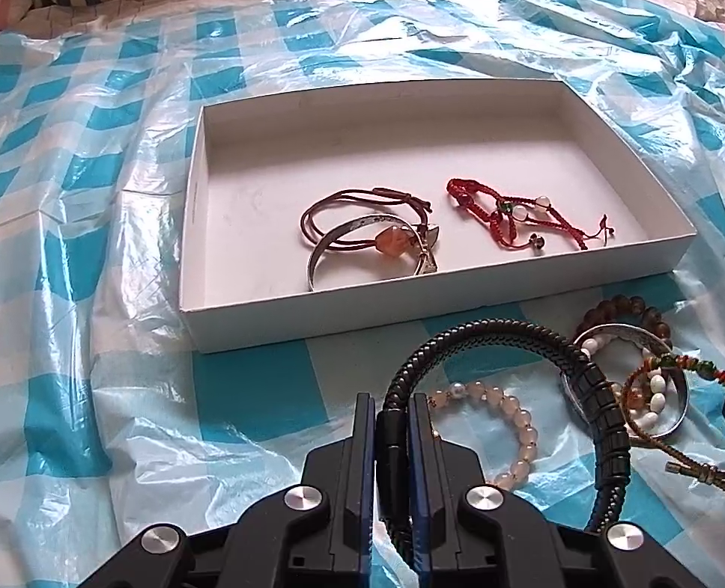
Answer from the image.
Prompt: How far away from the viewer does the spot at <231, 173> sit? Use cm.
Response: 30.0 centimetres

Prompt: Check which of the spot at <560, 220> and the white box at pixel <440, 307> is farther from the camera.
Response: The spot at <560, 220>

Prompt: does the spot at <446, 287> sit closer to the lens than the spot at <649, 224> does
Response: Yes

